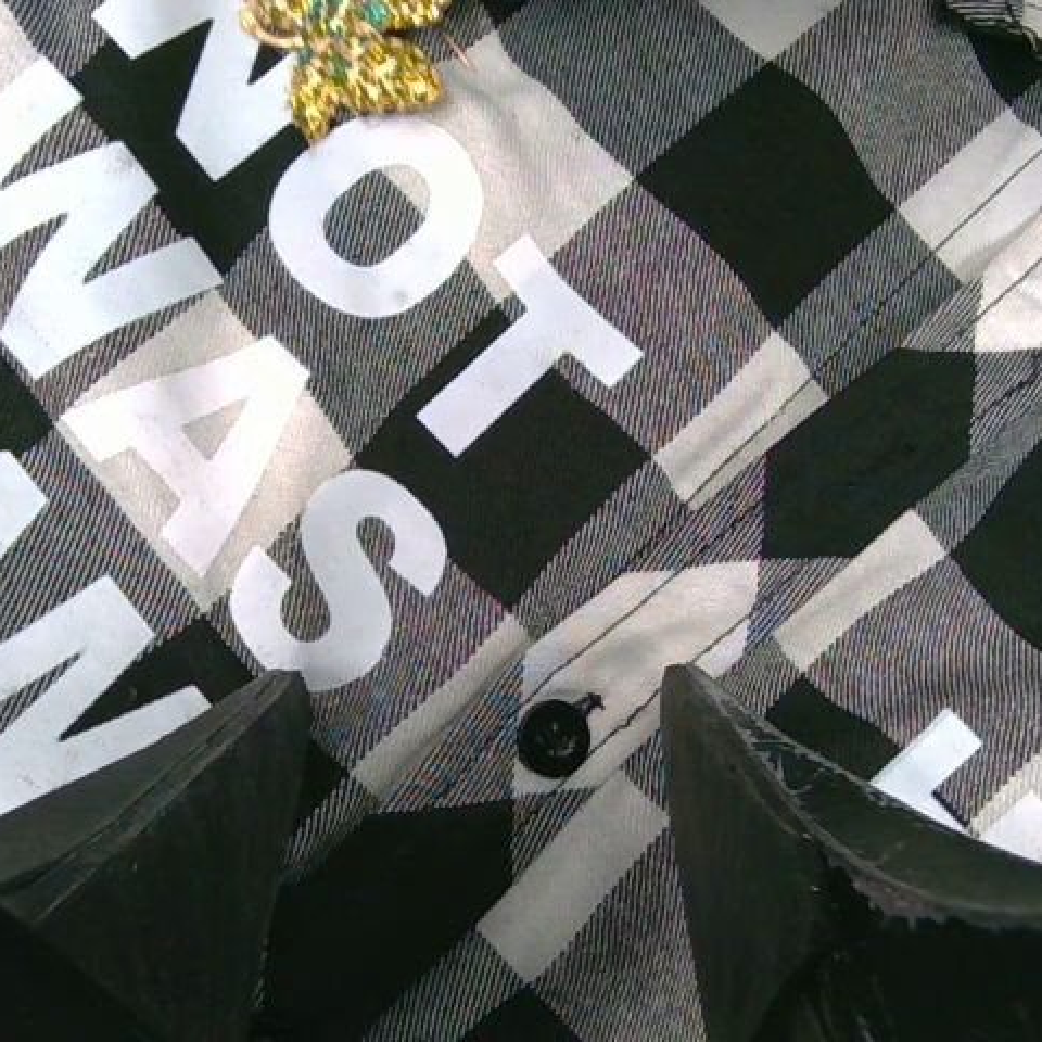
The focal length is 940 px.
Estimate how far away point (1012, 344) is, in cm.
17.1
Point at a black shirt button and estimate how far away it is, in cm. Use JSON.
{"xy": [556, 732], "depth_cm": 15.4}
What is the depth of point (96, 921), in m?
0.074
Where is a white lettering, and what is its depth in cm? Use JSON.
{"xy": [213, 404], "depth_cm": 15.2}
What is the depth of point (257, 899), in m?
0.117
